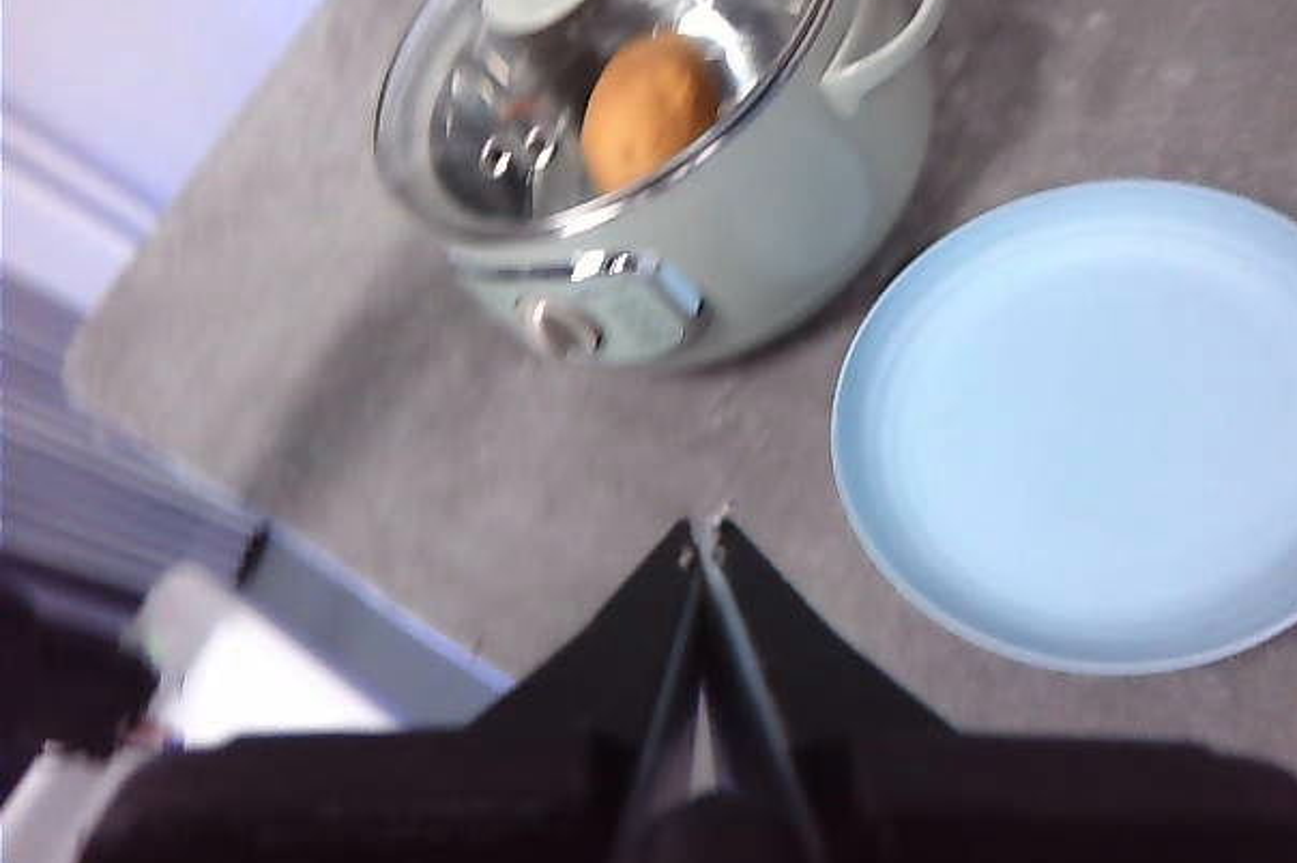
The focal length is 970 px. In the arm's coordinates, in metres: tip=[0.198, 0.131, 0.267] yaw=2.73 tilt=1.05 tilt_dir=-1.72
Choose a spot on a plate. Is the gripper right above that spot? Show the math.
Plate: pixel (1109, 413)
Where the gripper would land: (1021, 848)
Offset right in the image: about 0.063 m
Offset up in the image: about 0.148 m
Image right, in the arm's axes = (cos(yaw), sin(yaw)) = (cos(2.73), sin(2.73)) = (-0.916, 0.400)
Image up, in the arm's axes = (-sin(yaw), cos(yaw)) = (-0.400, -0.916)
Move = offset right * image right + offset up * image up = 0.063 * (-0.916, 0.400) + 0.148 * (-0.400, -0.916) = (-0.117, -0.110) m
Goal = tip + move = (0.198, 0.131) + (-0.117, -0.110) = (0.081, 0.021) m
Distance to move = sqrt((-0.117)^2 + (-0.110)^2) = 0.161 m
Lined up (within 0.02 m)? 0.161 >= 0.02, so no
